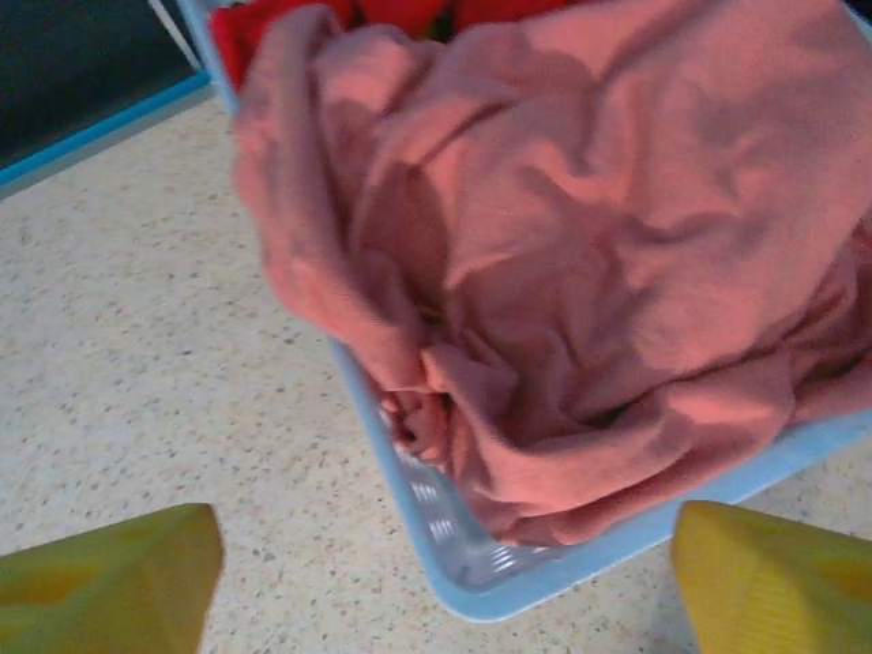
**How far in the gripper's pointing direction does the salmon-pink t-shirt at (586, 273) lie beyond the fingertips in millimetres? Return JSON.**
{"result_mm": 87}

**The salmon-pink t-shirt at (586, 273) sideways from the fingers: how far in millimetres? Return JSON. Positive means left.**
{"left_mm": -44}

